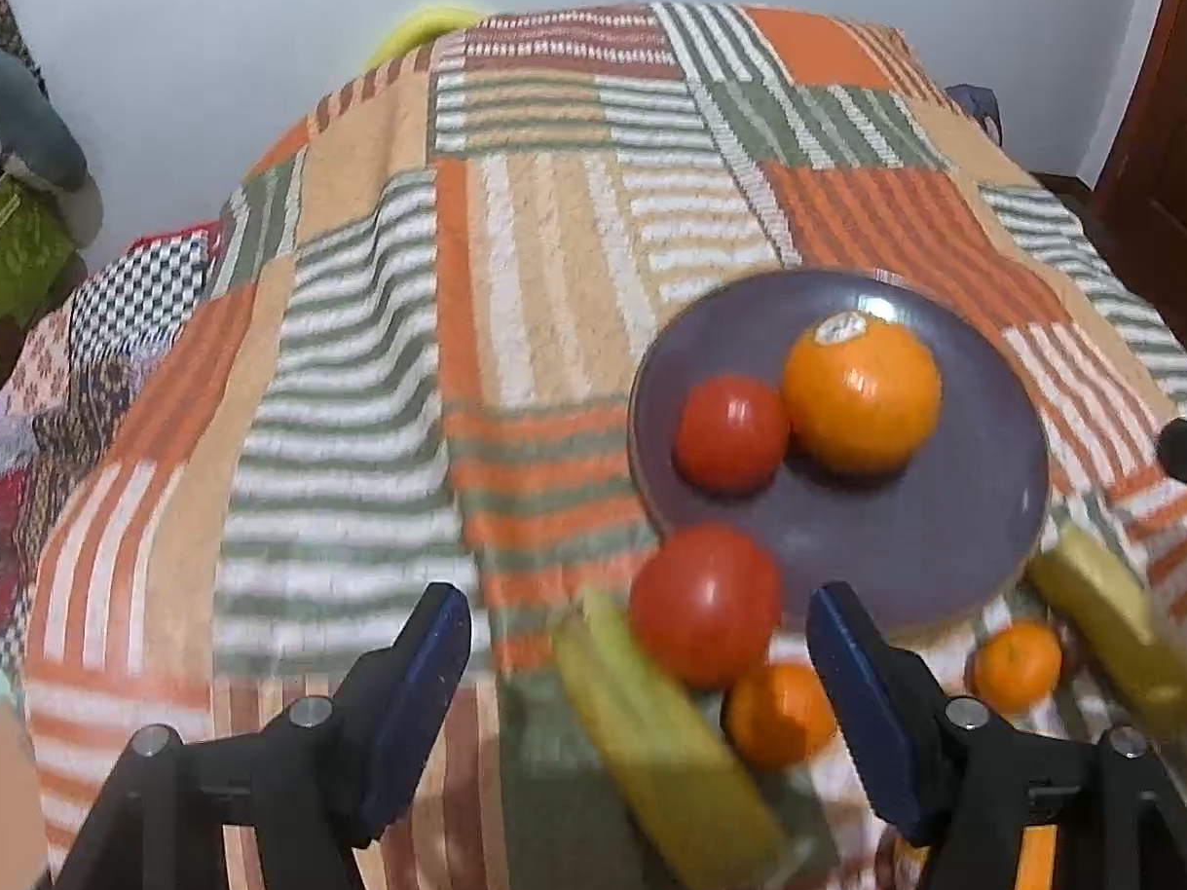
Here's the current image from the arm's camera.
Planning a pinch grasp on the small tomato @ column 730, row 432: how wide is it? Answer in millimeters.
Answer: 43mm
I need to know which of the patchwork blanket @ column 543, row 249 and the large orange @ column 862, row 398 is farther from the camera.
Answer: The patchwork blanket
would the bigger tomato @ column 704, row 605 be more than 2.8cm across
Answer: Yes
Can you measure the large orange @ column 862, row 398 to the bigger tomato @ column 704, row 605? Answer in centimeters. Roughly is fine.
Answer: 10cm
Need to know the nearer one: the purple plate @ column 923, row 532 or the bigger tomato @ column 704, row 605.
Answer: The bigger tomato
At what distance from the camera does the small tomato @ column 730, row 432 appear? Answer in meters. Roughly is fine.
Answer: 0.22m
